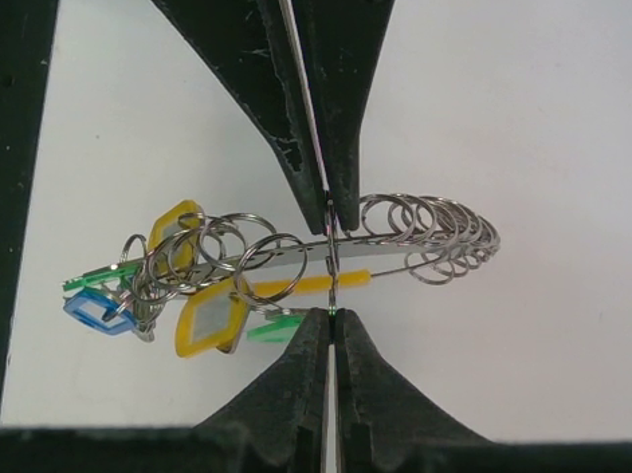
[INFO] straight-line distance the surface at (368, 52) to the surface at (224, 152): 0.301m
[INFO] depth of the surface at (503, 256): 0.520m
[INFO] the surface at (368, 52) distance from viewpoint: 0.109m
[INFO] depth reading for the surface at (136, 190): 0.365m
